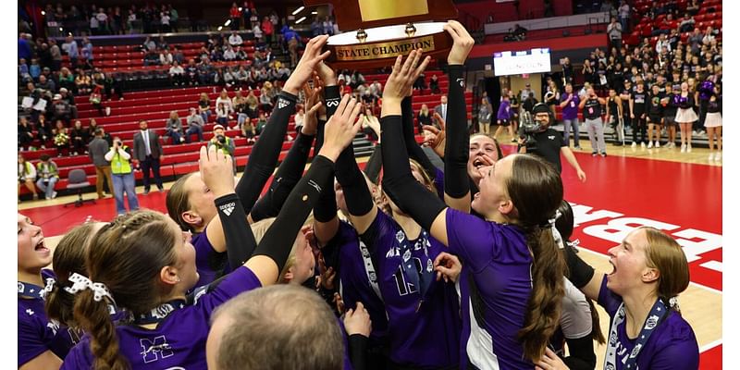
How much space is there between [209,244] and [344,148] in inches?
27.3

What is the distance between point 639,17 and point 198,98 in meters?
17.7

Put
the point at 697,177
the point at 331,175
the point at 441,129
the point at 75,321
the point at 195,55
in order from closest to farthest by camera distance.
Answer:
the point at 75,321 < the point at 331,175 < the point at 441,129 < the point at 697,177 < the point at 195,55

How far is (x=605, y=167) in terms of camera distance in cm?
1122

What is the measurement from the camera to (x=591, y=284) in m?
2.25

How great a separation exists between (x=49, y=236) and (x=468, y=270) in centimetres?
867

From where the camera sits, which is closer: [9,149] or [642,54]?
[9,149]

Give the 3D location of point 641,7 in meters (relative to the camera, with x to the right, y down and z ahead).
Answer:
(11.15, -7.28, 22.19)

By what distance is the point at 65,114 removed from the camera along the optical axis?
14.8m

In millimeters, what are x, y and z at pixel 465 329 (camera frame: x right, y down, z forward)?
(348, 526, 1961)

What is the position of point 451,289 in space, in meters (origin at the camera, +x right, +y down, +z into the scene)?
(0.33, 0.43, 2.21)

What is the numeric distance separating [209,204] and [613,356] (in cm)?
179

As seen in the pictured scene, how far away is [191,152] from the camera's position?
49.3 feet

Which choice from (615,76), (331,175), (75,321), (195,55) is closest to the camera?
(75,321)

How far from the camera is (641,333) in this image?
1.91m

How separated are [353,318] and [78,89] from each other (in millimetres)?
17675

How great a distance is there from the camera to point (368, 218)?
2.15 metres

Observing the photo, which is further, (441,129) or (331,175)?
(441,129)

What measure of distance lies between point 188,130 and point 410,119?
46.9 feet

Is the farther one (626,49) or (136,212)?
(626,49)

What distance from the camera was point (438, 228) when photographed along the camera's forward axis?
5.65 feet

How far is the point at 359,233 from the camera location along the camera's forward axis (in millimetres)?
2207

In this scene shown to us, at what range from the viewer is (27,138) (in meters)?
13.7
